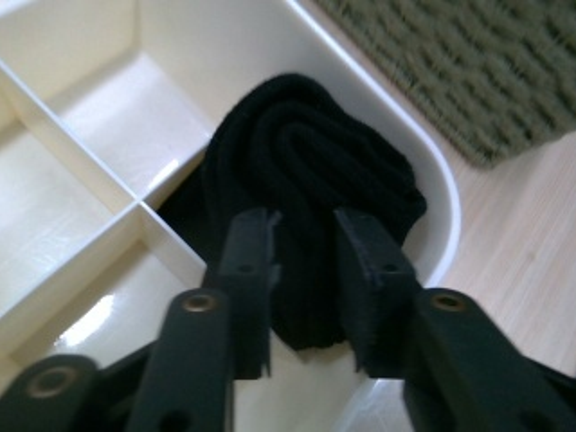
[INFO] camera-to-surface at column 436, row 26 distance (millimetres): 178
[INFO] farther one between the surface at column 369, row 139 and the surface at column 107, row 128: surface at column 107, row 128
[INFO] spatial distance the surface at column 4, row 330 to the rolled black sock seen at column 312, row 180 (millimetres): 88
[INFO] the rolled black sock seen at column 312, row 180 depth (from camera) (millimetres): 99
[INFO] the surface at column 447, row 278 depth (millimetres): 193
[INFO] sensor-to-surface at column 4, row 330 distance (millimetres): 96
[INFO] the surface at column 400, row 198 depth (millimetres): 103
